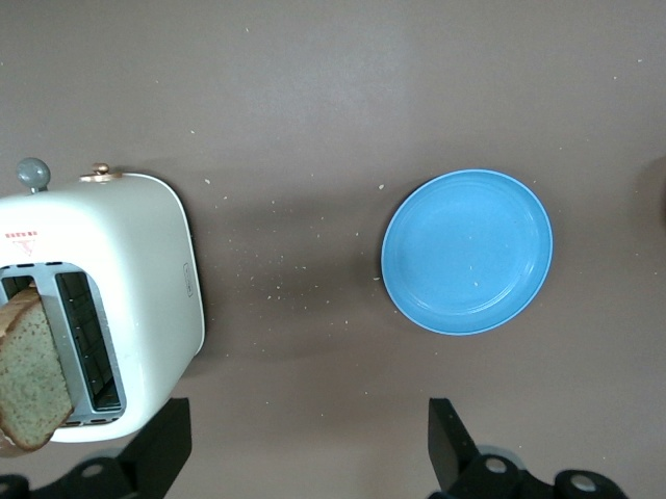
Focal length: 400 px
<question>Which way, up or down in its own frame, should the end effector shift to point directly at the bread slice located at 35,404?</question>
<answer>down</answer>
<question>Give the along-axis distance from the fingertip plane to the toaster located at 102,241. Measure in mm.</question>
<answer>155</answer>
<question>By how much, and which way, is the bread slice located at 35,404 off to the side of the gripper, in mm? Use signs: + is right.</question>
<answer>-220</answer>
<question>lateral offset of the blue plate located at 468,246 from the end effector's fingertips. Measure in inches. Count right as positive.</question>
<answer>6.6</answer>
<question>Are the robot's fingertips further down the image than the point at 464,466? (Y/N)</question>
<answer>N</answer>
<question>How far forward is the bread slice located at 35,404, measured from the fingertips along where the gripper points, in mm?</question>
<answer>136</answer>
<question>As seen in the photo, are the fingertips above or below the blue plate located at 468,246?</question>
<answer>below</answer>
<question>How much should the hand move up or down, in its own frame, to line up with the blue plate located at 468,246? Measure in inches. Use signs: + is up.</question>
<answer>1.7</answer>
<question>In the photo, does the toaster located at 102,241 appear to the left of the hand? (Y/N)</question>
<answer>Y</answer>
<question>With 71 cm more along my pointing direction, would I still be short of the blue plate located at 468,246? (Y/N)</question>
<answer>N</answer>
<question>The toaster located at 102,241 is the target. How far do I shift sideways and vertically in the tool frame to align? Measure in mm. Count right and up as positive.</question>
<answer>(-173, 58)</answer>
